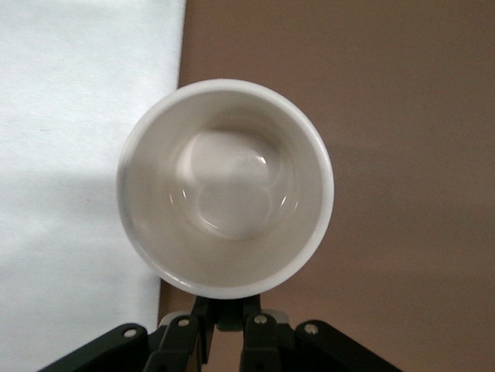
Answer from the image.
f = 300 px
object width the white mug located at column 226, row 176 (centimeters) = 9.4
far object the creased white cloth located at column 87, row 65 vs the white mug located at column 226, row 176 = creased white cloth
